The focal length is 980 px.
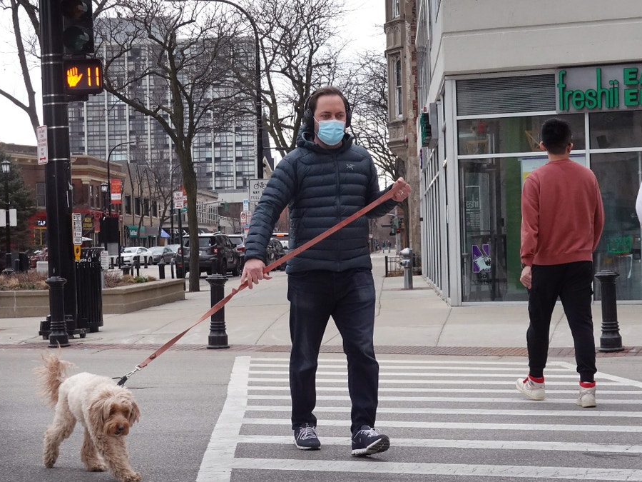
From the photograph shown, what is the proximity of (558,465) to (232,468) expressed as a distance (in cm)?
171

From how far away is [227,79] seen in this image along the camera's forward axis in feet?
114

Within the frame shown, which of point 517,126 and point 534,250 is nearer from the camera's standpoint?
point 534,250

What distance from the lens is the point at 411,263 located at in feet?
81.3

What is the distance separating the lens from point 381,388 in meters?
8.31

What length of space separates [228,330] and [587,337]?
814 cm

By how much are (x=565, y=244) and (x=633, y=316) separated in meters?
7.91

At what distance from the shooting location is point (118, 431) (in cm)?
449

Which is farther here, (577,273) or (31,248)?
(31,248)

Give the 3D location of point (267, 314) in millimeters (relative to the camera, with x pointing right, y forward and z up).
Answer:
(-894, 16596, -1238)

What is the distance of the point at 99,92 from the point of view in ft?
41.6

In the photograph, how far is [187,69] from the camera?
3107 centimetres

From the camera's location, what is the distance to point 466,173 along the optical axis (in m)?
17.0

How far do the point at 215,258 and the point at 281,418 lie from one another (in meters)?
33.2

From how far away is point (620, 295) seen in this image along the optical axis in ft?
53.8

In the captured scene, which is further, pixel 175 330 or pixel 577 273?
pixel 175 330

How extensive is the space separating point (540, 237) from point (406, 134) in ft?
98.0

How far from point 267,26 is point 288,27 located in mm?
791

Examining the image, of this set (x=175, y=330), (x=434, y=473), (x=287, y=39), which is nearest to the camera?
(x=434, y=473)

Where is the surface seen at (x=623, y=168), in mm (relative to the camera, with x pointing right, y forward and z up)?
(5123, 16433, 1220)

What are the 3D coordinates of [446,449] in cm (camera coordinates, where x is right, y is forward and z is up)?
(71, 558, -119)

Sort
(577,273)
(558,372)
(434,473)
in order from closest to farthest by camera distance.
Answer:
1. (434,473)
2. (577,273)
3. (558,372)

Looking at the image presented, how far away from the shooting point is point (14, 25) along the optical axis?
82.5 ft
